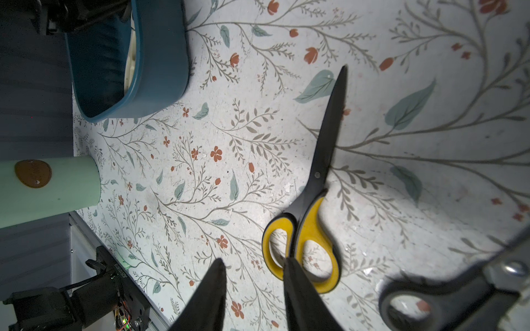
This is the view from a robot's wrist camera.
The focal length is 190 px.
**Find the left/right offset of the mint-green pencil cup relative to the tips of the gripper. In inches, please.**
Estimate: 14.3 in left.

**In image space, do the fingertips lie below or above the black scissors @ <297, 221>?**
The fingertips appear below the black scissors @ <297, 221> in the 2D image.

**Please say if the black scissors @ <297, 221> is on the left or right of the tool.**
Right, no doubt.

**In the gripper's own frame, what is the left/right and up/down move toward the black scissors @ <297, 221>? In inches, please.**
It's 1.3 in right and 1.1 in down.

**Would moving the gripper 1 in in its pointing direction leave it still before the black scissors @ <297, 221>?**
Yes.

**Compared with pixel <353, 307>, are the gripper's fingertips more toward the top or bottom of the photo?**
The gripper's fingertips are closer to the top edge than pixel <353, 307>.

